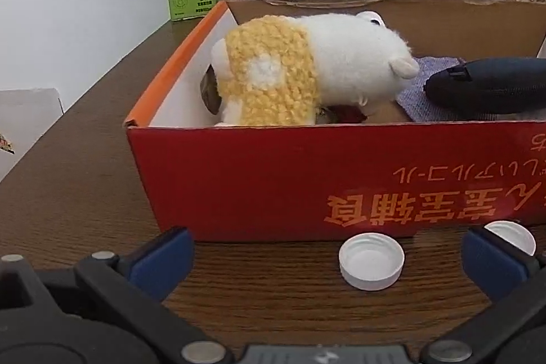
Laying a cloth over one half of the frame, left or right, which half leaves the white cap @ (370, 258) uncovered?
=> left
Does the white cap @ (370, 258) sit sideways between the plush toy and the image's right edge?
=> yes
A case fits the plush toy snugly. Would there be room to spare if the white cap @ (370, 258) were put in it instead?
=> yes
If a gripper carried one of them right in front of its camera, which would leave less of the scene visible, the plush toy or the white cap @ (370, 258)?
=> the plush toy
